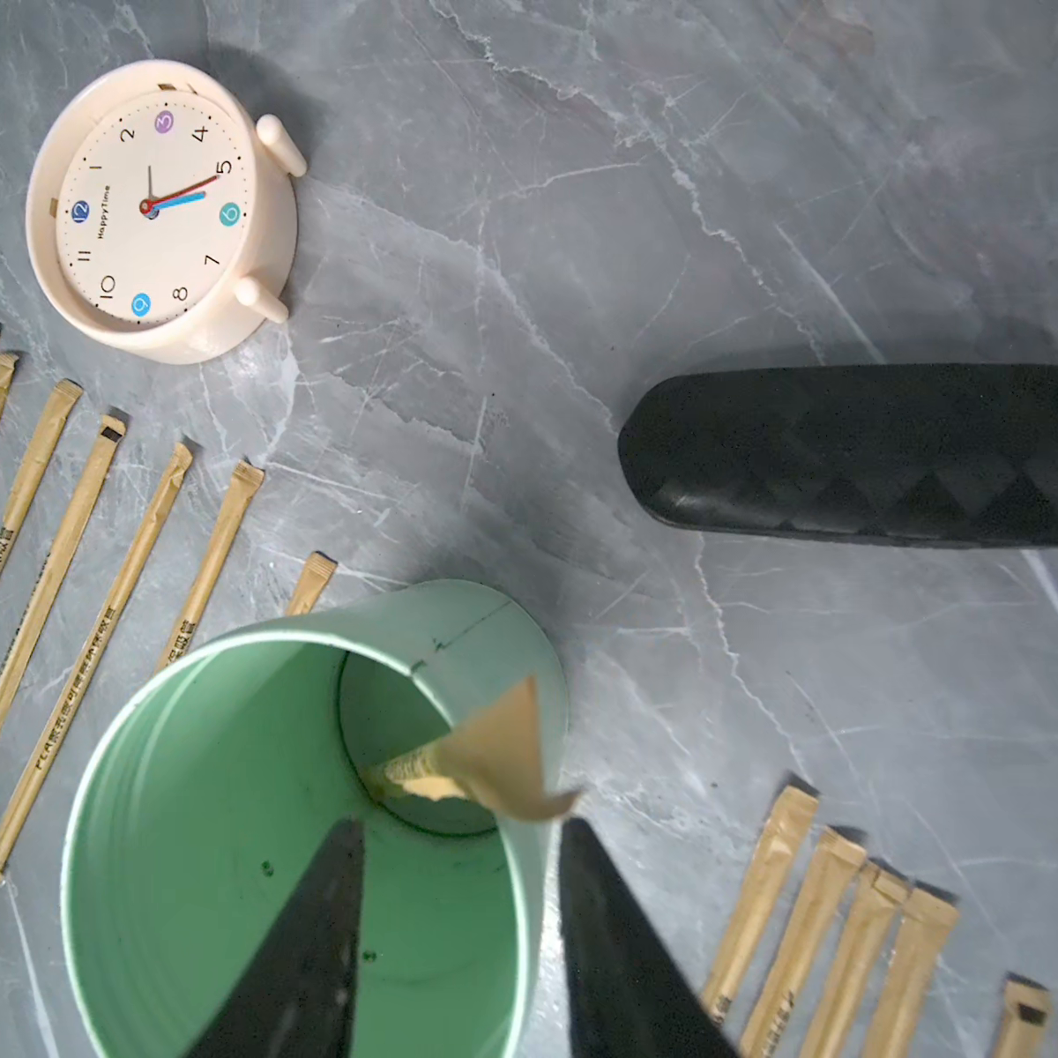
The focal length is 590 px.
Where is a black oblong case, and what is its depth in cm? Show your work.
Location: (888, 453)
Endpoints: (874, 366), (874, 543)
Span in pixels = 543 - 366 = 177 px
Actual span: about 5.8 cm
Distance = focal length * actual span / span in pixels = 590 * 5.8 / 177 = 19.3 cm
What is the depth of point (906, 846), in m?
0.229
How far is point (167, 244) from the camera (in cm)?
27.7
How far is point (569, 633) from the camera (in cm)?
25.9
